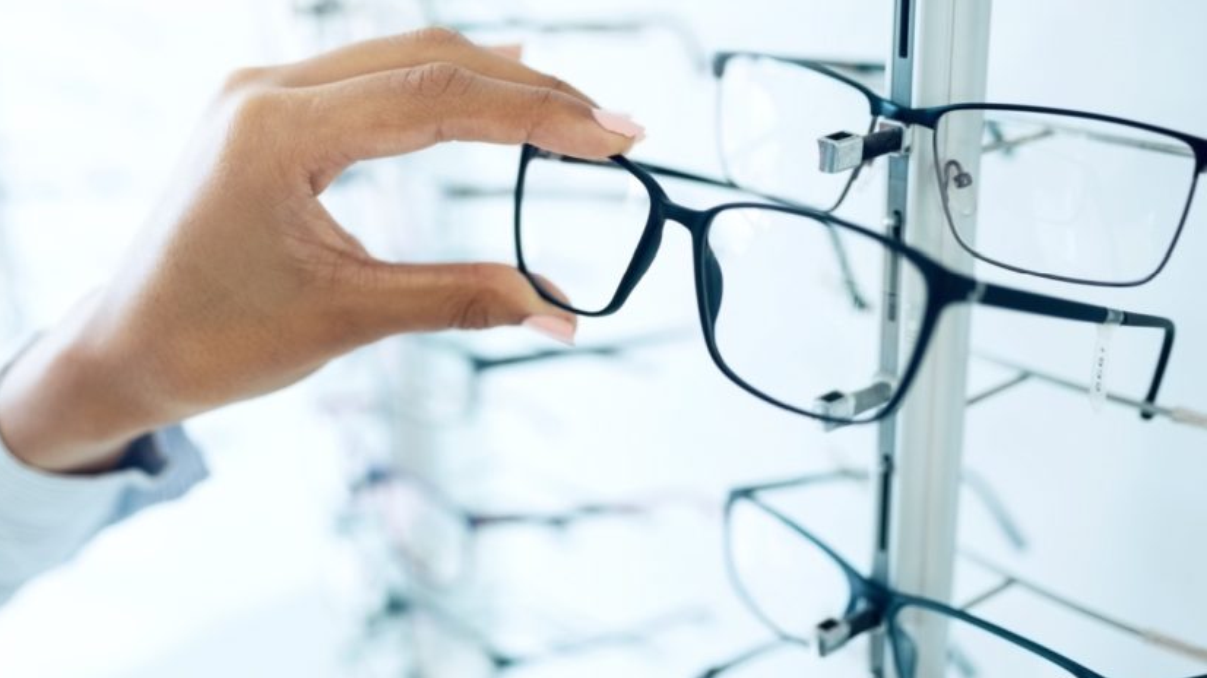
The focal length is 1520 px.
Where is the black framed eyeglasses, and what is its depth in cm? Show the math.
Location: (756, 279)
Opposite edges: (518, 216), (1155, 392)
Apparent size = √((1155 − 518)² + (392 − 216)²) = 661 px
Real size ≈ 18.1 cm
Distance = focal length × real size / apparent size = 1520 × 18.1 / 661 = 41.6 cm
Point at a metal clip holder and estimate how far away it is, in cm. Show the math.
Location: (858, 146)
Opposite edges: (819, 158), (905, 135)
Apparent size = √((905 − 819)² + (158 − 135)²) = 89 px
Real size ≈ 2.2 cm
Distance = focal length × real size / apparent size = 1520 × 2.2 / 89 = 37.6 cm
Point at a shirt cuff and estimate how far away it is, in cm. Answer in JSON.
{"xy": [19, 496], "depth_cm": 54.6}
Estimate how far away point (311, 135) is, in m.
0.427
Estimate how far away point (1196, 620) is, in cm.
45.3
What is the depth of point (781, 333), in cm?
41.9
